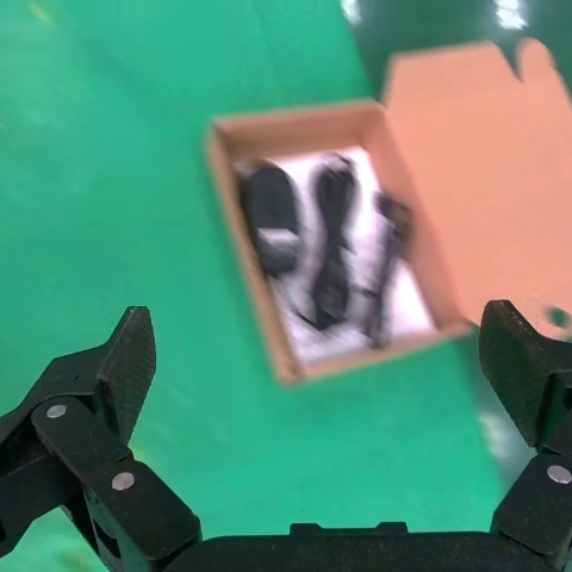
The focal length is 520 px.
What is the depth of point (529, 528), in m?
0.07
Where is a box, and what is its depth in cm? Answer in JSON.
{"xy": [471, 134], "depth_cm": 54.2}
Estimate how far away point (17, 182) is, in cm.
43.9
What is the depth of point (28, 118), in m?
0.46
